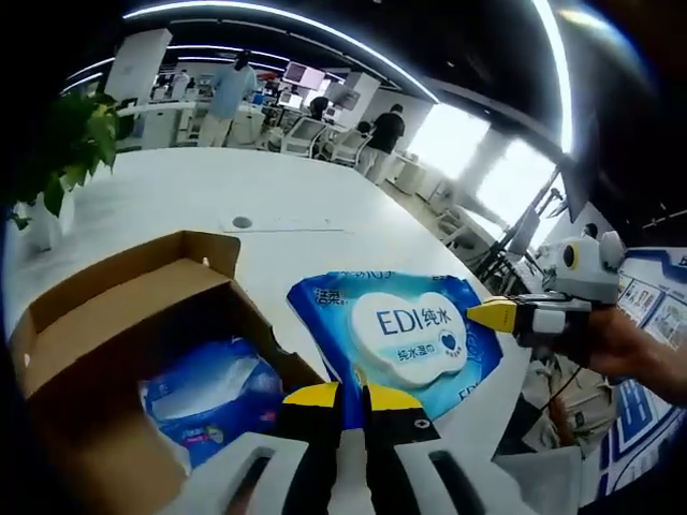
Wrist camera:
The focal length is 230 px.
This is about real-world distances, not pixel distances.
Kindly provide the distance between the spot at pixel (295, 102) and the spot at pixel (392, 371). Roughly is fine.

332 centimeters

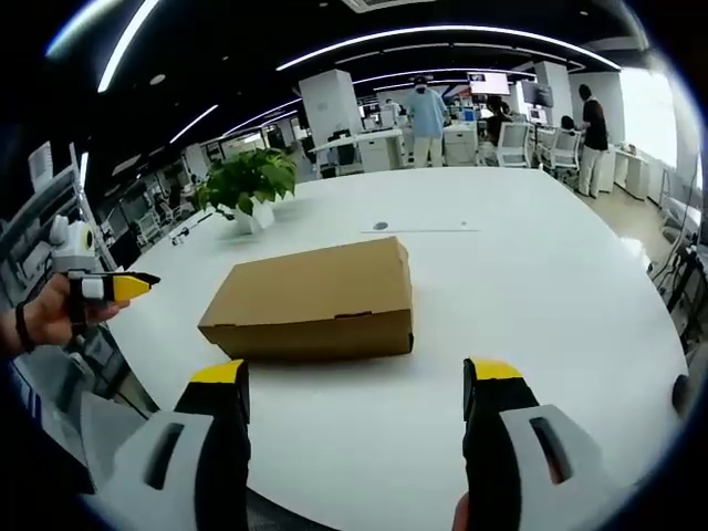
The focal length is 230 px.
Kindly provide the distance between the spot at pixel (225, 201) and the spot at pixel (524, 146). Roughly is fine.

259 centimeters

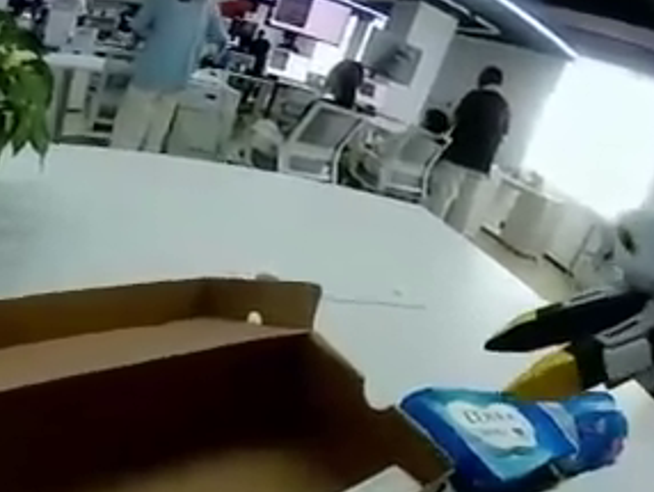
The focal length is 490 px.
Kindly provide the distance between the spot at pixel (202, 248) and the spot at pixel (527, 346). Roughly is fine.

45 centimeters

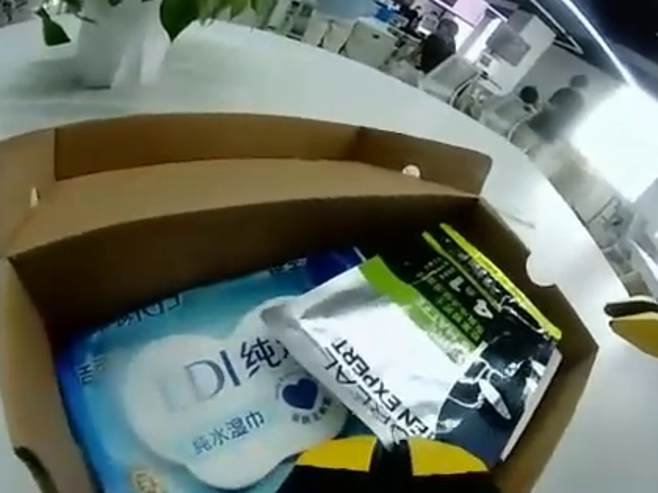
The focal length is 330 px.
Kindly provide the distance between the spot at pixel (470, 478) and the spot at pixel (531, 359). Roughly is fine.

11 centimeters

